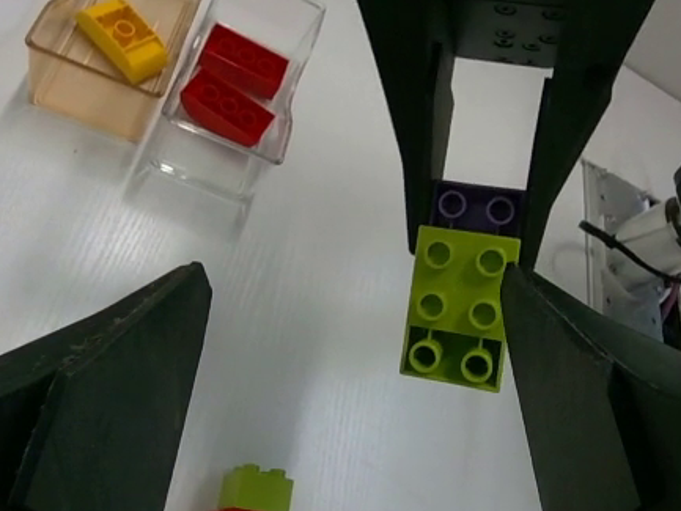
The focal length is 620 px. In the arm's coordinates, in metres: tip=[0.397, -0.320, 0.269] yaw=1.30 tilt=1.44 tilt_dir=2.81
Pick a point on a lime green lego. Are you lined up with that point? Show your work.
Lime green lego: at (250, 488)
Going straight down, the gripper lands at: (170, 454)
Error right in the picture: about 0.041 m
Error up in the picture: about -0.019 m
Picture right, in the arm's axes = (cos(yaw), sin(yaw)) = (cos(1.30), sin(1.30)) = (0.267, 0.964)
Picture up, in the arm's axes = (-sin(yaw), cos(yaw)) = (-0.964, 0.267)
Move = error right * picture right + error up * picture up = 0.041 * (0.267, 0.964) + (-0.019) * (-0.964, 0.267) = (0.029, 0.034) m
Target = tip + move = (0.397, -0.320) + (0.029, 0.034) = (0.426, -0.286) m
Length of the move = sqrt(0.029^2 + 0.034^2) = 0.045 m
Lined up (within 0.02 m)? 0.045 >= 0.02, so no
